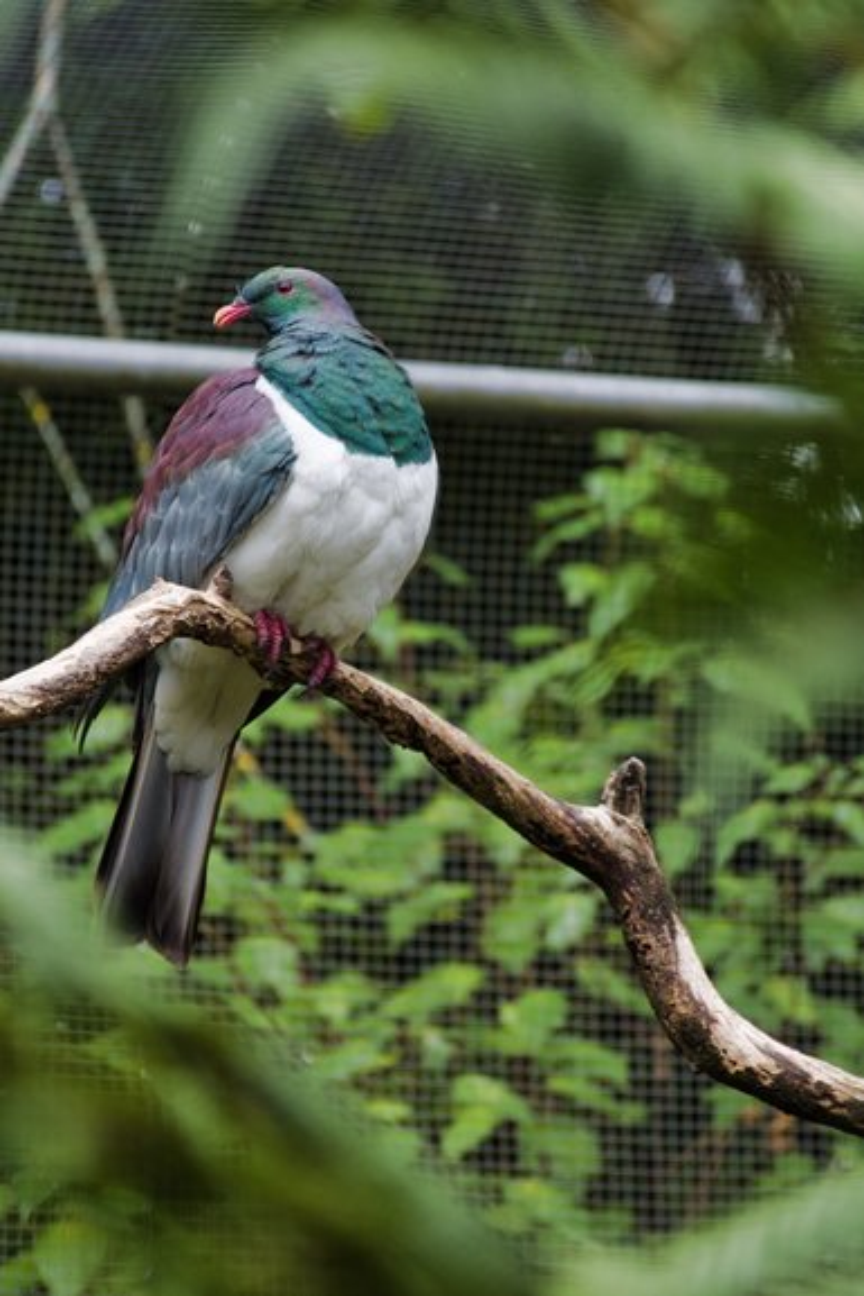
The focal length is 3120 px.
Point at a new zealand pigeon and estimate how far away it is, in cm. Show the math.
Location: (286, 555)
Opposite edges: (131, 933), (346, 306)
Size in pixels = √((346 - 131)² + (933 - 306)²) = 663 px
Physical size ≈ 43.9 cm
Depth = focal length × physical size / size in pixels = 3120 × 43.9 / 663 = 206.6 cm
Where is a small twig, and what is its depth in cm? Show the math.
Location: (99, 277)
Opposite edges: (54, 102), (144, 466)
Size in pixels = √((144 - 54)² + (466 - 102)²) = 375 px
Physical size ≈ 32.2 cm
Depth = focal length × physical size / size in pixels = 3120 × 32.2 / 375 = 267.9 cm
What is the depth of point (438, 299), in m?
2.74
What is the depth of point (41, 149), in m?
2.70
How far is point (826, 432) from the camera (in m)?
0.99
